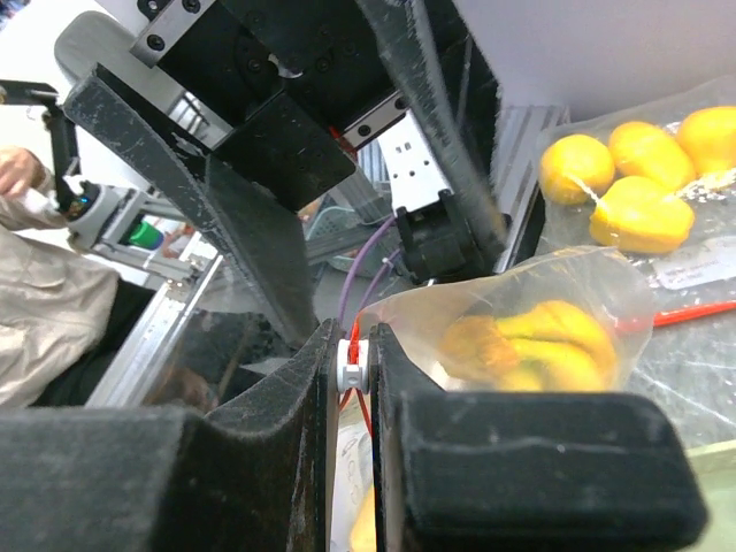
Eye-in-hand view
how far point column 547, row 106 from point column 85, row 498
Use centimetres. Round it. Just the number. 72
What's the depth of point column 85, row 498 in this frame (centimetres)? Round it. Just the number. 3
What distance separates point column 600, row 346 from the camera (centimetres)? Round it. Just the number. 27
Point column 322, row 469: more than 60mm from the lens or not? Yes.
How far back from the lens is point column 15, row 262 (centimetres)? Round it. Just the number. 88
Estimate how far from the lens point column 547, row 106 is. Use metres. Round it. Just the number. 0.65
